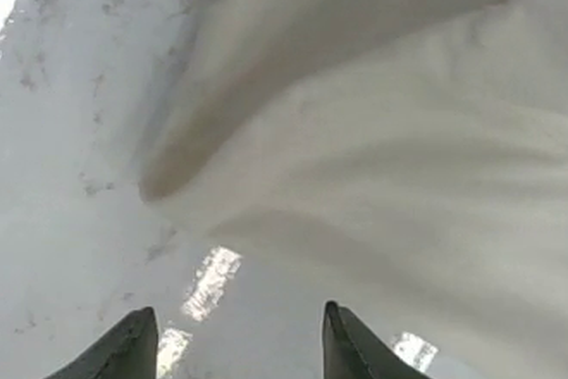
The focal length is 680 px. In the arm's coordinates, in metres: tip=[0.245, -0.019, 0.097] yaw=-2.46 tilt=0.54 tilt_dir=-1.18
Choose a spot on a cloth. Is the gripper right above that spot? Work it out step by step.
Cloth: pixel (493, 109)
Spot straight below the gripper: (195, 206)
Gap right in the picture ≈ 0.106 m
Gap up in the picture ≈ 0.030 m
Picture right, in the arm's axes = (cos(yaw), sin(yaw)) = (cos(-2.46), sin(-2.46)) = (-0.777, -0.630)
Picture up, in the arm's axes = (-sin(yaw), cos(yaw)) = (0.630, -0.777)
Move = gap right × picture right + gap up × picture up = 0.106 × (-0.777, -0.630) + 0.030 × (0.630, -0.777) = (-0.063, -0.090) m
New position = tip + move = (0.245, -0.019) + (-0.063, -0.090) = (0.182, -0.109) m
Length of the move = √((-0.063)² + (-0.090)²) = 0.110 m
Lined up (within 0.02 m)? 0.110 ≥ 0.02, so no
